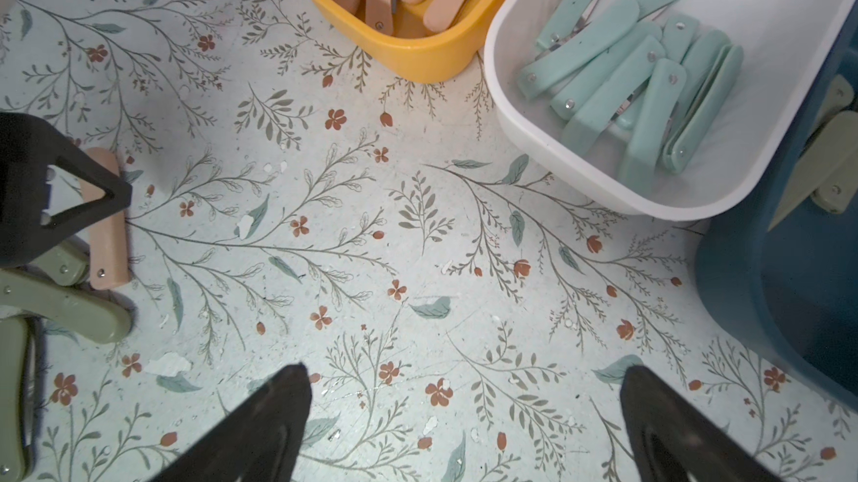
Q: If you cut the photo in half but wanted to keep the part of the blue bin near <823, 292>, which half would you throw away, left or right?
A: left
Q: After a vertical flip of this frame, where would the blue bin near <823, 292> appear: left or right?
A: right
